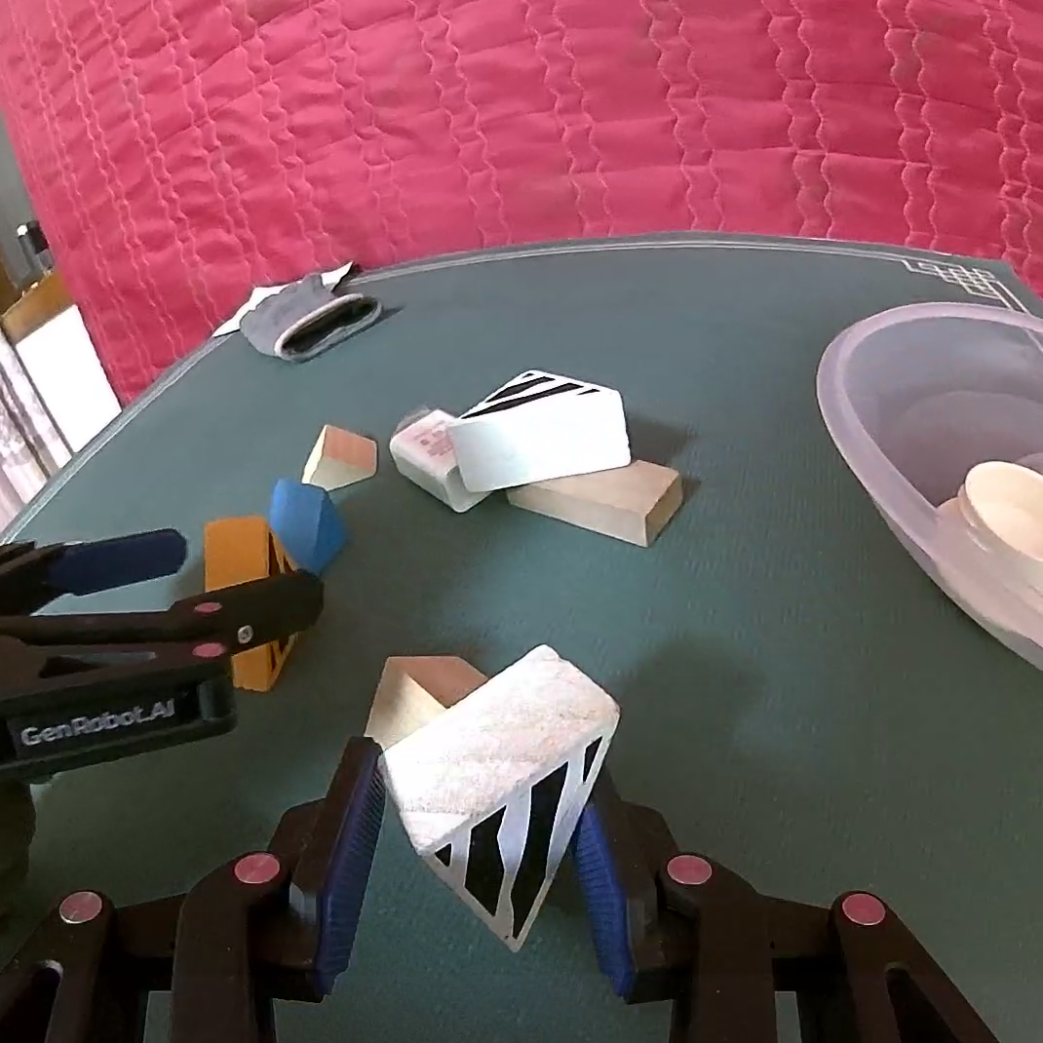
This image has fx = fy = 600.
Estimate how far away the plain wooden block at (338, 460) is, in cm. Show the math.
Real size ≈ 3.0 cm
Endpoints: (312, 451), (374, 473)
Size in the image = √((374 - 312)² + (473 - 451)²) = 66 px
Distance = focal length × real size / size in the image = 600 × 3.0 / 66 = 27.3 cm
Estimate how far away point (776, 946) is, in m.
0.064
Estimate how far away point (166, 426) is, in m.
0.420
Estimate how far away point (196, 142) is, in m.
0.499
